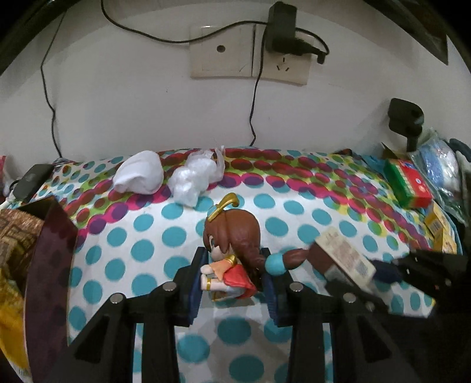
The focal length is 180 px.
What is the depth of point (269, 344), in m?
0.101
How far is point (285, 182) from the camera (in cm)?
22.9
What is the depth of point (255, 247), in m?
0.106
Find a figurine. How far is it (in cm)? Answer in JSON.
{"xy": [231, 234], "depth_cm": 10.3}
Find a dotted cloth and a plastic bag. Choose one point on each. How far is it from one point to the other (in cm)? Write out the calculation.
Dotted cloth: at (134, 241), depth ≈ 15.9 cm
Plastic bag: at (192, 178), depth ≈ 18.2 cm
Difference across the image ≈ 8.4 cm
Depth difference = 18.2 - 15.9 = 2.3 cm
Total distance = √(difference across the image² + depth difference²) = √(8.4² + 2.3²) = 8.7 cm
